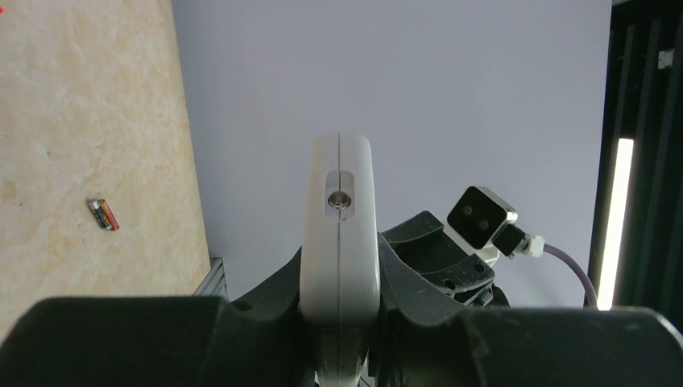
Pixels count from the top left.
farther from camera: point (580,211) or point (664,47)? Point (664,47)
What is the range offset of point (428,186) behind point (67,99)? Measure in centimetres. 44.6cm
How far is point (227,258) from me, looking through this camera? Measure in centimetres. 83.5cm
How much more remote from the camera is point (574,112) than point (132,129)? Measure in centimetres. 30.2cm
